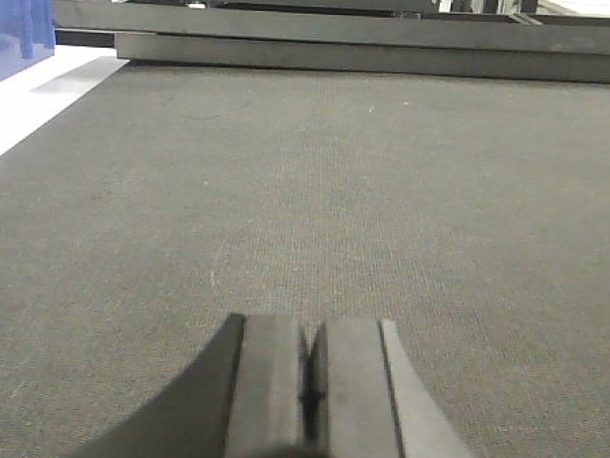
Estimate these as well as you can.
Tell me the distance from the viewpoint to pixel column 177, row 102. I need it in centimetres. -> 81.5 centimetres
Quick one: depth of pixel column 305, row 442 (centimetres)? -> 8.2 centimetres
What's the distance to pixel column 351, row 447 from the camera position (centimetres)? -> 8.2 centimetres
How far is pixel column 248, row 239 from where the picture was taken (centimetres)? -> 48.7 centimetres
